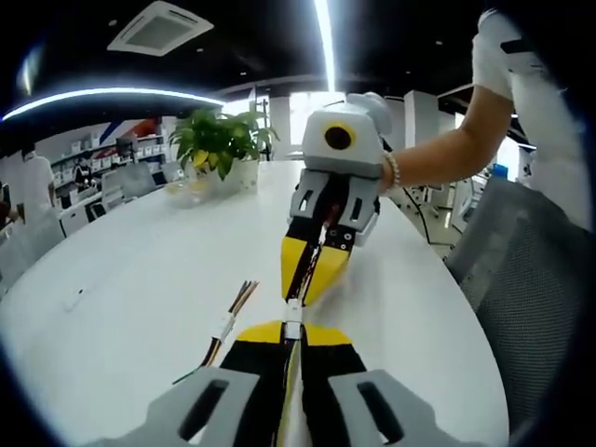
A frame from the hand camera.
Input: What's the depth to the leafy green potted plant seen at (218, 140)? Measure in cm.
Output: 53.0 cm
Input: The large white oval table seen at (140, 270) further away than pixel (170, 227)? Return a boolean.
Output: false
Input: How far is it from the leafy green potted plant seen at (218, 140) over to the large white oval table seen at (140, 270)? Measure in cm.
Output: 44.8 cm
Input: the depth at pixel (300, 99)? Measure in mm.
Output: 4622 mm
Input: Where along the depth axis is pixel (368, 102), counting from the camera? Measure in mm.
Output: 148 mm
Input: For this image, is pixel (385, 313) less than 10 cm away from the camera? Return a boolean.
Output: false
